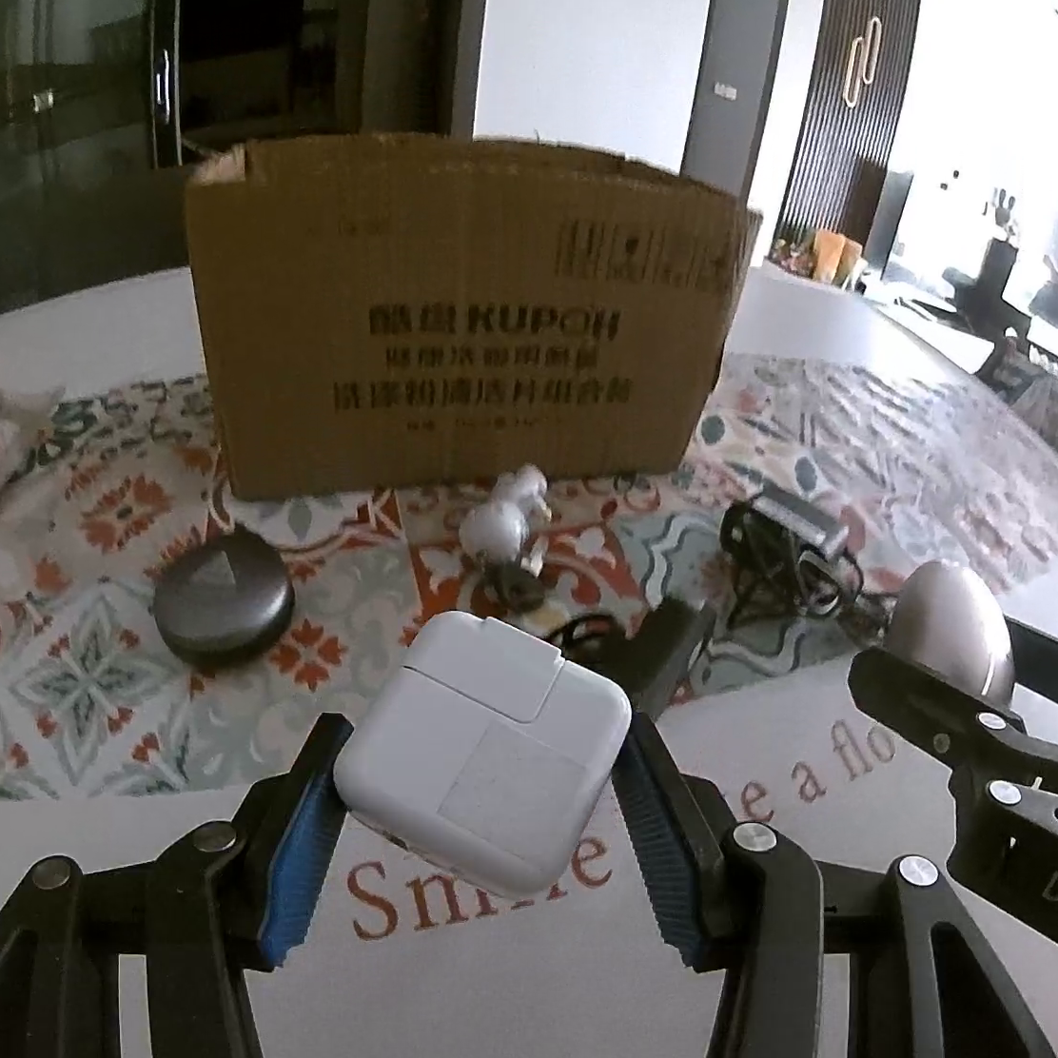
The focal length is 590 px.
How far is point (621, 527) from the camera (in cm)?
27.0
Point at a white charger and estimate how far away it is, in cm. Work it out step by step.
Position in the image: (480, 757)
Opposite edges: (382, 692), (592, 810)
Apparent size = sqrt((592 - 382)^2 + (810 - 692)^2) = 241 px
Physical size: about 4.2 cm
Depth = focal length * physical size / apparent size = 590 * 4.2 / 241 = 10.3 cm
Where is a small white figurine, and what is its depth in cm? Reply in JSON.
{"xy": [497, 530], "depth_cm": 23.0}
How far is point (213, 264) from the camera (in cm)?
17.2
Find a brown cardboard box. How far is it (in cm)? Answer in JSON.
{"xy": [412, 306], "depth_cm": 20.5}
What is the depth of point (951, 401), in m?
0.491
